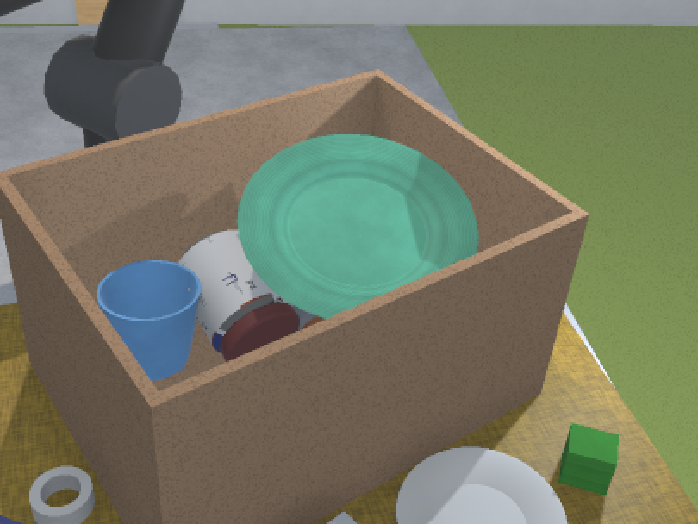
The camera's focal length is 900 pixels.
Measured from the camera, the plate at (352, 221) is 81.2 cm away.
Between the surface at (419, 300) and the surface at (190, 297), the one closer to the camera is the surface at (419, 300).
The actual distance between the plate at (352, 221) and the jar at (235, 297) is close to 12.4 cm.
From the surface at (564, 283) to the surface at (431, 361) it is 15.2 cm.
